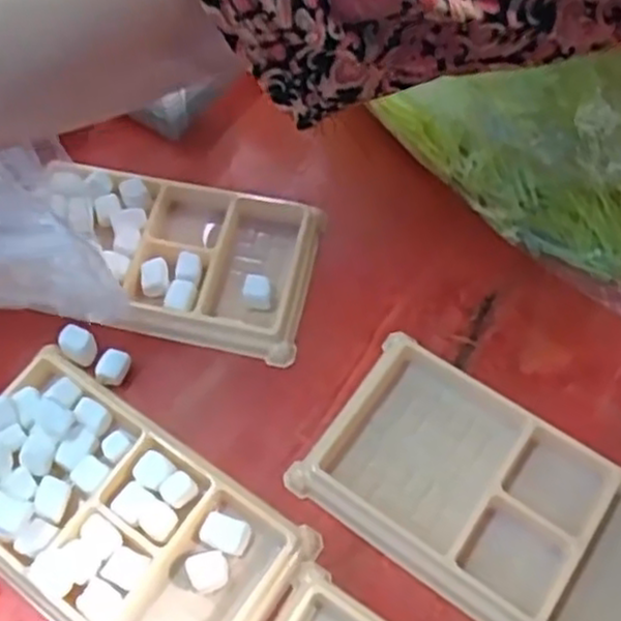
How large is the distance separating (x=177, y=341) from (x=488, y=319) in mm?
132

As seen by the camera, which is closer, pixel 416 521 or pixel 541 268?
pixel 416 521

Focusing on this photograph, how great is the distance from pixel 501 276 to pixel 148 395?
16.2 cm

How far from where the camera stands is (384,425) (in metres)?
0.307

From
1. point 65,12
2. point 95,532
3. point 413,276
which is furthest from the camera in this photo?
point 413,276

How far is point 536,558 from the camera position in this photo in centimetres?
28.2

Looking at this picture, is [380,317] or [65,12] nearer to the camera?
[65,12]

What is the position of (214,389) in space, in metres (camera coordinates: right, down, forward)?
(-0.040, 0.033, 0.312)

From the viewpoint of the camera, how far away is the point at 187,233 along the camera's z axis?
13.93 inches

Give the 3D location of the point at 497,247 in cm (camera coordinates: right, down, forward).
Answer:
(8.4, -2.8, 35.3)

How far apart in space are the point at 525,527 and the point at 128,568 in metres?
0.144

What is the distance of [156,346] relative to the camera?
0.323m

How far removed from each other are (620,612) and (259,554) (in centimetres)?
12.6

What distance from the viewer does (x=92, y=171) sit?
34.9 cm

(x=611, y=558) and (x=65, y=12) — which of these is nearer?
(x=65, y=12)

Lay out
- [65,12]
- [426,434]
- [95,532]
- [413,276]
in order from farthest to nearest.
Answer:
[413,276]
[426,434]
[95,532]
[65,12]

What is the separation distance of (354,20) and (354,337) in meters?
0.137

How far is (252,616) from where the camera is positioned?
10.47 inches

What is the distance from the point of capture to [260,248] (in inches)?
13.70

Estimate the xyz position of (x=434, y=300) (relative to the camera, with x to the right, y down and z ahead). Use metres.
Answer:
(0.053, -0.004, 0.337)

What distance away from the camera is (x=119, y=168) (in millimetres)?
353

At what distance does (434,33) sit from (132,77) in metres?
0.100

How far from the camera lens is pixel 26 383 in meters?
0.299
